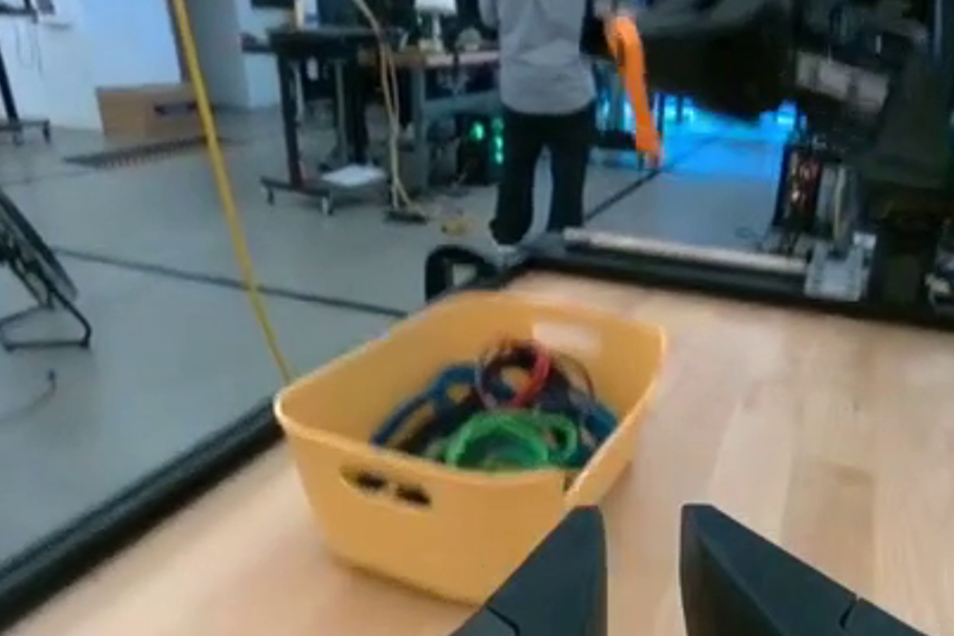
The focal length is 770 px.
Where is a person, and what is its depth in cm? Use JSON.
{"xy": [542, 79], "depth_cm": 299.6}
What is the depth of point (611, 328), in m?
0.47
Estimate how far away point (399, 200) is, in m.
4.39
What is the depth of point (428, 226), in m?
4.13
